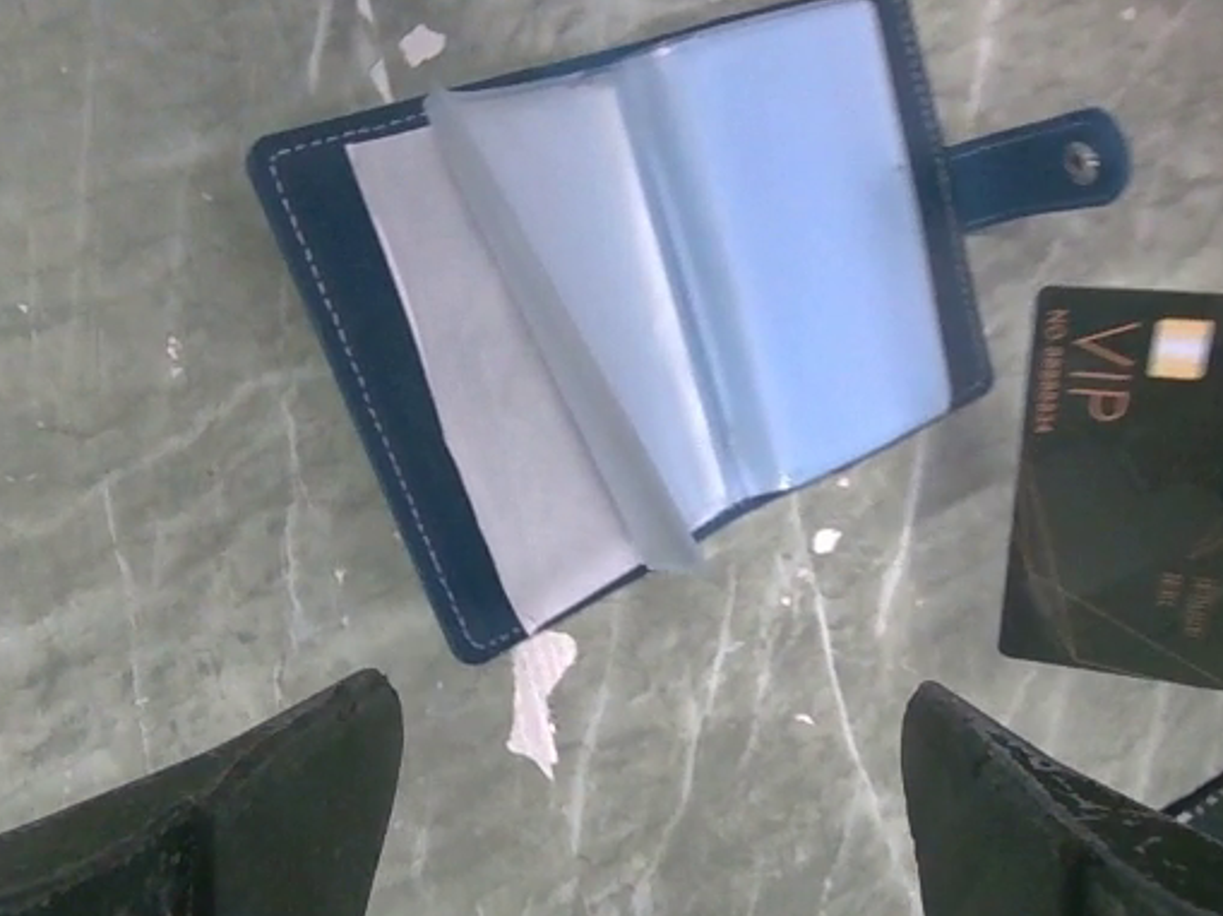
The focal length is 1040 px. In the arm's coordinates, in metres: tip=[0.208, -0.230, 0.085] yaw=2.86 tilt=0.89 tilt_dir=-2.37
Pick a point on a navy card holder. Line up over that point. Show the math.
Navy card holder: at (625, 251)
Where the gripper would land: (482, 613)
Gap right in the picture ≈ 0.031 m
Gap up in the picture ≈ 0.072 m
Picture right, in the arm's axes = (cos(yaw), sin(yaw)) = (cos(2.86), sin(2.86)) = (-0.961, 0.278)
Picture up, in the arm's axes = (-sin(yaw), cos(yaw)) = (-0.278, -0.961)
Move = gap right × picture right + gap up × picture up = 0.031 × (-0.961, 0.278) + 0.072 × (-0.278, -0.961) = (-0.050, -0.061) m
Goal = tip + move = (0.208, -0.230) + (-0.050, -0.061) = (0.158, -0.291) m
Distance to move = √((-0.050)² + (-0.061)²) = 0.079 m
Lined up before the move (within 0.02 m)? 0.079 ≥ 0.02, so no
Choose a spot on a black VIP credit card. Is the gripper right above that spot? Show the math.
Black VIP credit card: at (1183, 378)
Where the gripper would land: (482, 613)
Gap right in the picture ≈ 0.106 m
Gap up in the picture ≈ 0.046 m
Picture right, in the arm's axes = (cos(yaw), sin(yaw)) = (cos(2.86), sin(2.86)) = (-0.961, 0.278)
Picture up, in the arm's axes = (-sin(yaw), cos(yaw)) = (-0.278, -0.961)
Move = gap right × picture right + gap up × picture up = 0.106 × (-0.961, 0.278) + 0.046 × (-0.278, -0.961) = (-0.115, -0.015) m
Goal = tip + move = (0.208, -0.230) + (-0.115, -0.015) = (0.093, -0.245) m
Distance to move = √((-0.115)² + (-0.015)²) = 0.116 m
Lined up (within 0.02 m)? 0.116 ≥ 0.02, so no
